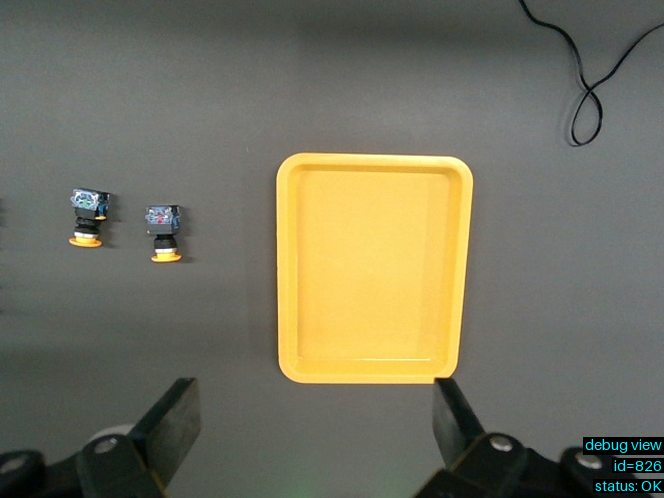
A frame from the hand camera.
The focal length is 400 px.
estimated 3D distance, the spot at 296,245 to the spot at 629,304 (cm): 51.9
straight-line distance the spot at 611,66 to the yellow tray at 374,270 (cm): 42.8
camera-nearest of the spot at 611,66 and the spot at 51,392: spot at 611,66
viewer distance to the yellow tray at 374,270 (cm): 59.3
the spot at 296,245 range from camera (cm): 57.8
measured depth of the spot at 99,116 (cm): 54.7
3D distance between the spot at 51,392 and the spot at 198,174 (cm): 42.3
